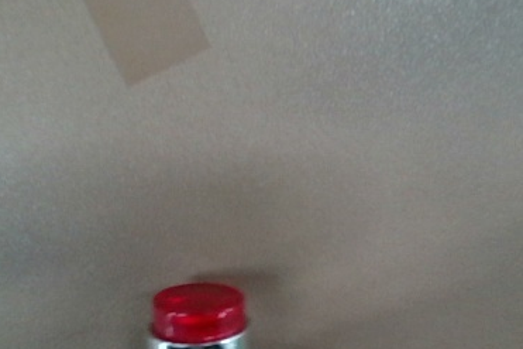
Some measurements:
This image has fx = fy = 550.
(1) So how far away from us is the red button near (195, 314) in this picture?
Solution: Somewhere near 12.8 centimeters.
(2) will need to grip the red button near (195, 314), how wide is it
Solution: Around 2.2 centimeters across.
